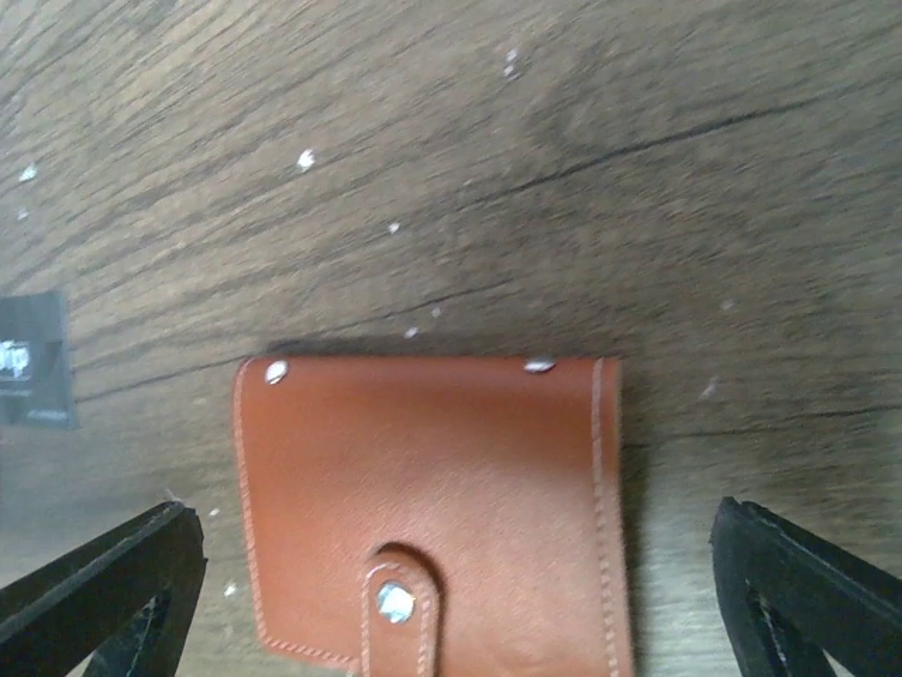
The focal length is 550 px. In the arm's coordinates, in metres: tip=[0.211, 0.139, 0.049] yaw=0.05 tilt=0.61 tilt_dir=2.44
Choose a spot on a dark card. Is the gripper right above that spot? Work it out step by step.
Dark card: pixel (35, 374)
Spot straight below the gripper: (509, 496)
Offset right in the image ≈ -0.210 m
Offset up in the image ≈ 0.014 m
Image right, in the arm's axes = (cos(yaw), sin(yaw)) = (cos(0.05), sin(0.05)) = (0.999, 0.050)
Image up, in the arm's axes = (-sin(yaw), cos(yaw)) = (-0.050, 0.999)
Move = offset right × image right + offset up × image up = -0.210 × (0.999, 0.050) + 0.014 × (-0.050, 0.999) = (-0.210, 0.003) m
Goal = tip + move = (0.211, 0.139) + (-0.210, 0.003) = (0.001, 0.142) m
Length of the move = √((-0.210)² + 0.003²) = 0.210 m
Lined up (within 0.02 m)? 0.210 ≥ 0.02, so no
